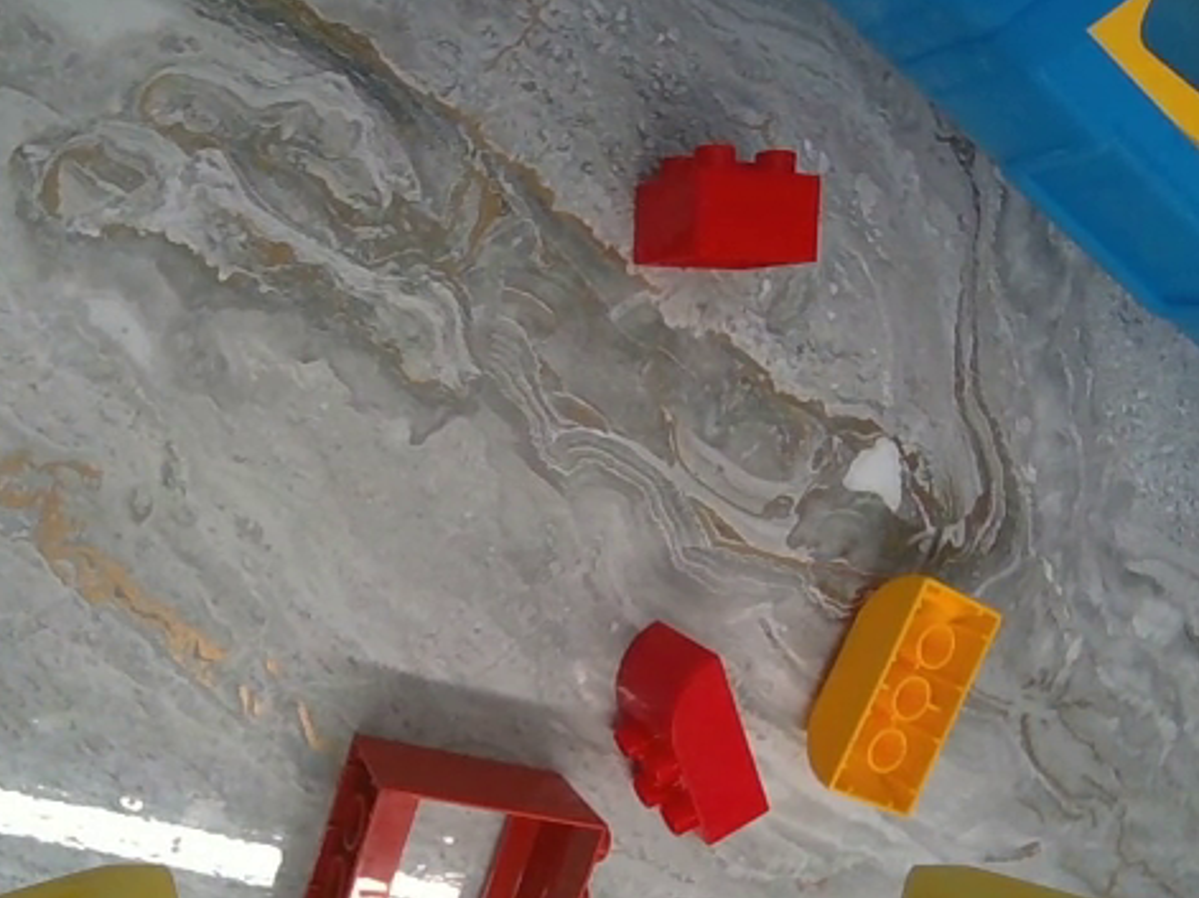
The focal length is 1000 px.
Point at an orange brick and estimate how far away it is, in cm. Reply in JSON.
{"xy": [899, 690], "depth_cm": 28.1}
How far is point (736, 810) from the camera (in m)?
0.25
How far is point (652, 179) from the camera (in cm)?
23.8
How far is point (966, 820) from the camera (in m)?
0.32
